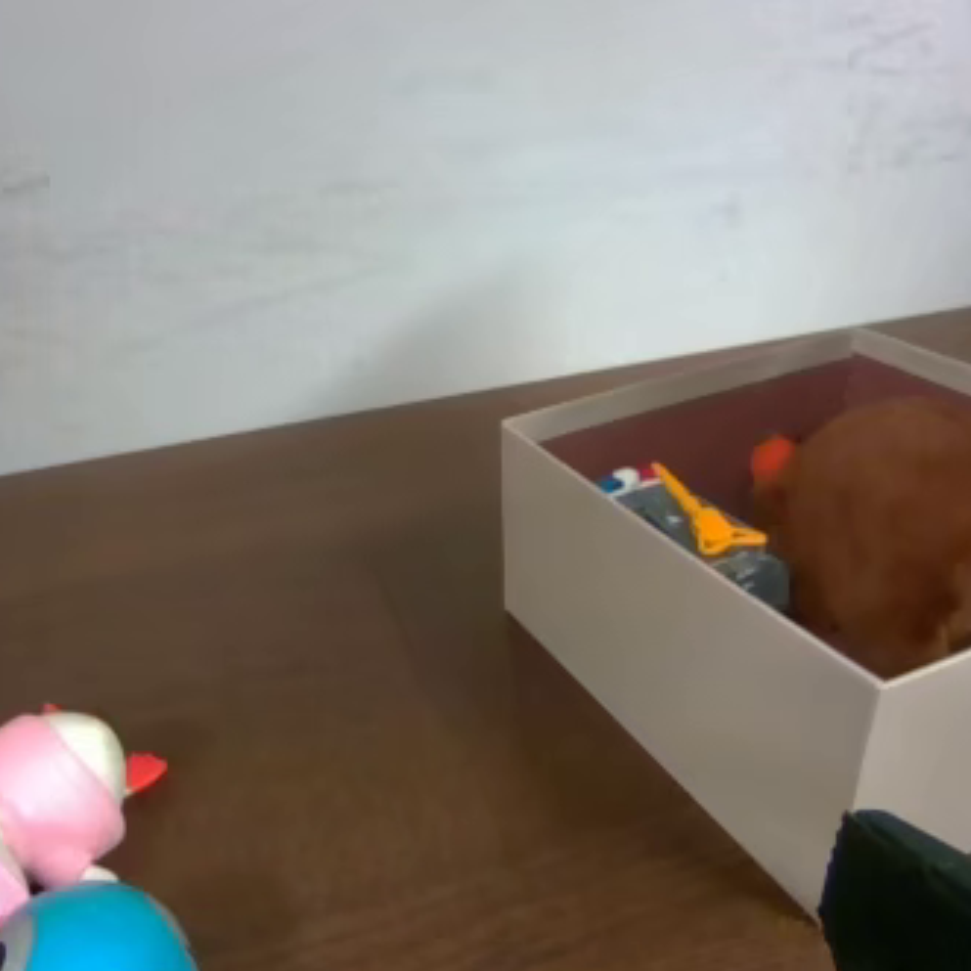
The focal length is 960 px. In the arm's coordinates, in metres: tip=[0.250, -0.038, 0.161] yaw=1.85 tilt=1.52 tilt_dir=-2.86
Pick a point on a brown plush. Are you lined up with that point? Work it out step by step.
Brown plush: at (910, 514)
Going straight down, the gripper lands: below the image
Error right in the image ≈ 0.180 m
Error up in the image ≈ 0.228 m
Image right, in the arm's axes = (cos(yaw), sin(yaw)) = (cos(1.85), sin(1.85)) = (-0.276, 0.961)
Image up, in the arm's axes = (-sin(yaw), cos(yaw)) = (-0.961, -0.276)
Move = error right × image right + error up × image up = 0.180 × (-0.276, 0.961) + 0.228 × (-0.961, -0.276) = (-0.269, 0.110) m
Goal = tip + move = (0.250, -0.038) + (-0.269, 0.110) = (-0.019, 0.072) m
Distance to move = √((-0.269)² + 0.110²) = 0.291 m
Lined up (within 0.02 m)? 0.291 ≥ 0.02, so no
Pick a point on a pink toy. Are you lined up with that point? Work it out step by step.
Pink toy: at (42, 778)
Going straight down, the gripper lands: below the image
Error right in the image ≈ -0.119 m
Error up in the image ≈ 0.159 m
Image right, in the arm's axes = (cos(yaw), sin(yaw)) = (cos(1.85), sin(1.85)) = (-0.276, 0.961)
Image up, in the arm's axes = (-sin(yaw), cos(yaw)) = (-0.961, -0.276)
Move = error right × image right + error up × image up = -0.119 × (-0.276, 0.961) + 0.159 × (-0.961, -0.276) = (-0.120, -0.158) m
Goal = tip + move = (0.250, -0.038) + (-0.120, -0.158) = (0.130, -0.196) m
Distance to move = √((-0.120)² + (-0.158)²) = 0.198 m
Lined up (within 0.02 m)? 0.198 ≥ 0.02, so no
